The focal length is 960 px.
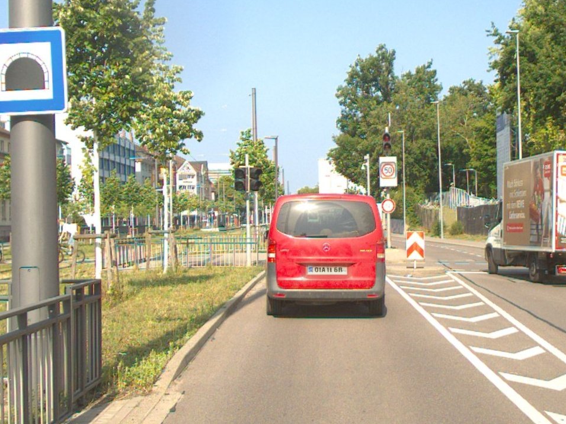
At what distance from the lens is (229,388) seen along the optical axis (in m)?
8.69

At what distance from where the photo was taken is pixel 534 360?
33.1 feet

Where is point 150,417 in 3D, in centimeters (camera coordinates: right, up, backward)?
(-103, -152, -749)

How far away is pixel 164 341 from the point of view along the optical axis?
35.8ft

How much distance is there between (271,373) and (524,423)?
9.73 ft

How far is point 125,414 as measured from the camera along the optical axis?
7.59 m

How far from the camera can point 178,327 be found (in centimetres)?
1271

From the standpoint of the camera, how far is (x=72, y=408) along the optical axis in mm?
7146

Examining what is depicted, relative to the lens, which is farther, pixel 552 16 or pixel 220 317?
pixel 552 16

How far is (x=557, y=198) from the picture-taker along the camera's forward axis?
2173 cm

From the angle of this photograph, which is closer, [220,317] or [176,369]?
[176,369]

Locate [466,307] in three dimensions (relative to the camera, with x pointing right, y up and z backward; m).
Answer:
(3.09, -1.54, -16.00)

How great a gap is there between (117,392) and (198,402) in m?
0.79

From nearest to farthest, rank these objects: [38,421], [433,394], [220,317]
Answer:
[38,421] < [433,394] < [220,317]

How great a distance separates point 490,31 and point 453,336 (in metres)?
49.3

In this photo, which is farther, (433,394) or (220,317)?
(220,317)

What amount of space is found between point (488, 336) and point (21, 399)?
7.57 m

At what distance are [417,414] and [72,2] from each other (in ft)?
37.1

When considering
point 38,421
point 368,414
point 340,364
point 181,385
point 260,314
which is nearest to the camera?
point 38,421

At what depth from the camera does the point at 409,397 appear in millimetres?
8203

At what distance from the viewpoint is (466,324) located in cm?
1370

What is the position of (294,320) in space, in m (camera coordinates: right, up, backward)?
(0.18, -1.55, -14.36)

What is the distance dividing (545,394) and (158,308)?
8612 millimetres
